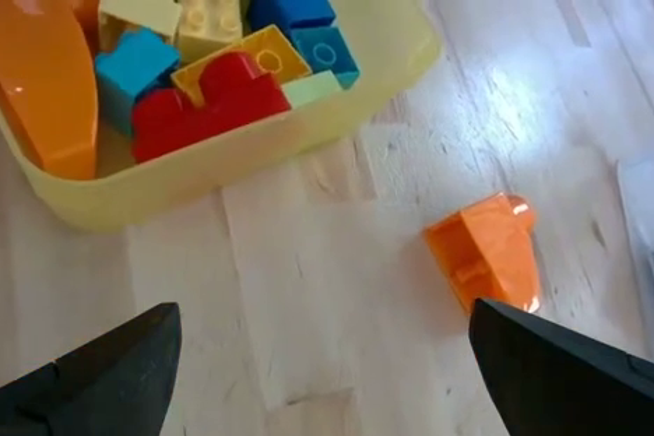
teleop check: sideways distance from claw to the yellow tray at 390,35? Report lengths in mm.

Maybe 36 mm right.

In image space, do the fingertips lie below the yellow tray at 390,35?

Yes.

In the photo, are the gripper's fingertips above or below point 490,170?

In the photo, the gripper's fingertips are below point 490,170.

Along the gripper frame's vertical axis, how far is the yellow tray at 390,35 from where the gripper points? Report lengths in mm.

The gripper should go 75 mm up.

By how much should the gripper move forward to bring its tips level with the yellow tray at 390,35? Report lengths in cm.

Something like 15.2 cm.

